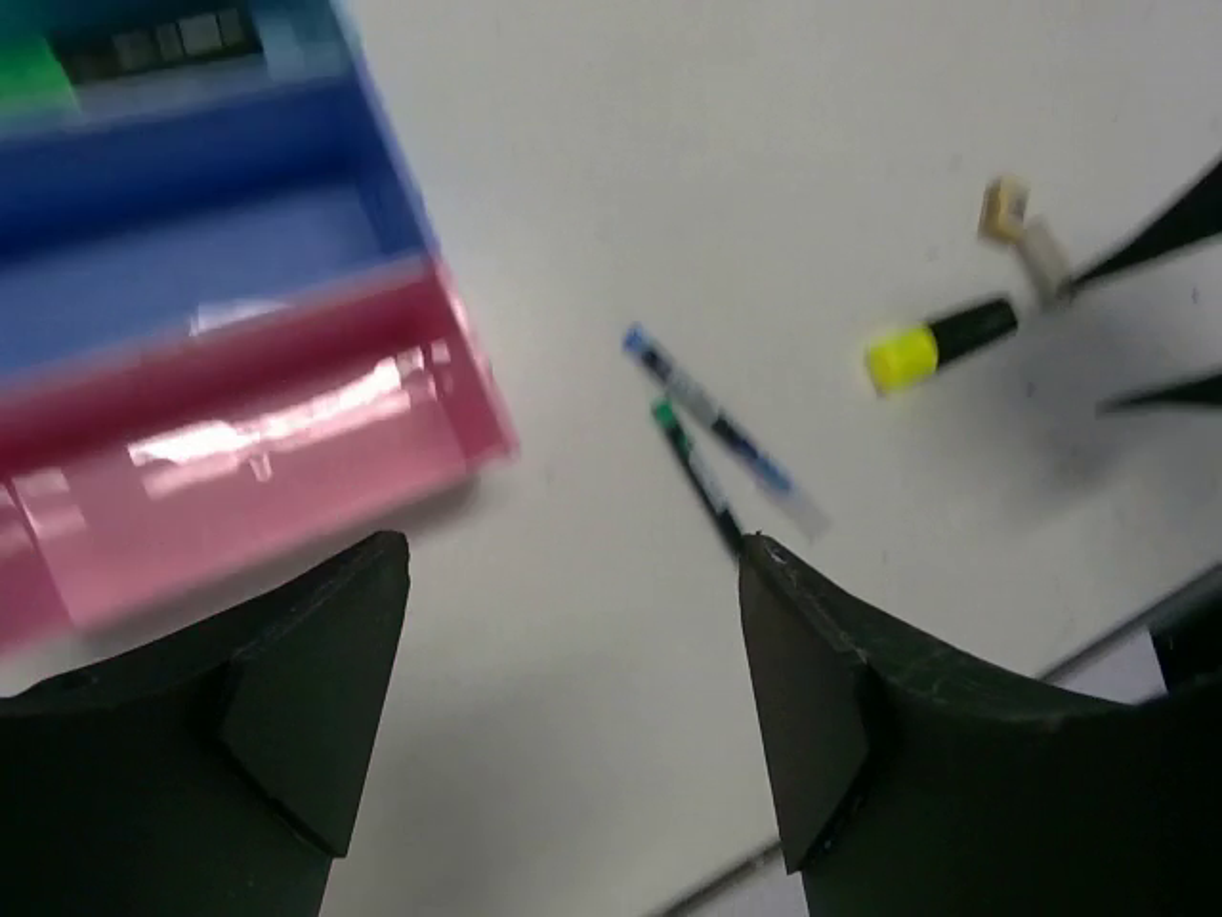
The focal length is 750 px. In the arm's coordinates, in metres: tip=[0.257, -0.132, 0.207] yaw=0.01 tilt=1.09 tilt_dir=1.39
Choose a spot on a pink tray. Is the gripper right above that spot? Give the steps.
Pink tray: pixel (172, 467)
Going straight down, the gripper lands at: (442, 575)
Offset right in the picture: about -0.106 m
Offset up in the picture: about 0.040 m
Picture right, in the arm's axes = (cos(yaw), sin(yaw)) = (cos(0.01), sin(0.01)) = (1.000, 0.010)
Picture up, in the arm's axes = (-sin(yaw), cos(yaw)) = (-0.010, 1.000)
Move = offset right * picture right + offset up * picture up = -0.106 * (1.000, 0.010) + 0.040 * (-0.010, 1.000) = (-0.106, 0.039) m
Goal = tip + move = (0.257, -0.132) + (-0.106, 0.039) = (0.151, -0.093) m
Distance to move = sqrt((-0.106)^2 + 0.039^2) = 0.113 m
Lined up (within 0.02 m)? 0.113 >= 0.02, so no
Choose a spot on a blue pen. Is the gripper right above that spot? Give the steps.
Blue pen: pixel (680, 386)
Going straight down, the gripper lands at: (442, 575)
Offset right in the picture: about 0.111 m
Offset up in the picture: about 0.091 m
Picture right, in the arm's axes = (cos(yaw), sin(yaw)) = (cos(0.01), sin(0.01)) = (1.000, 0.010)
Picture up, in the arm's axes = (-sin(yaw), cos(yaw)) = (-0.010, 1.000)
Move = offset right * picture right + offset up * picture up = 0.111 * (1.000, 0.010) + 0.091 * (-0.010, 1.000) = (0.110, 0.092) m
Goal = tip + move = (0.257, -0.132) + (0.110, 0.092) = (0.367, -0.040) m
Distance to move = sqrt(0.110^2 + 0.092^2) = 0.143 m
Lined up (within 0.02 m)? 0.143 >= 0.02, so no
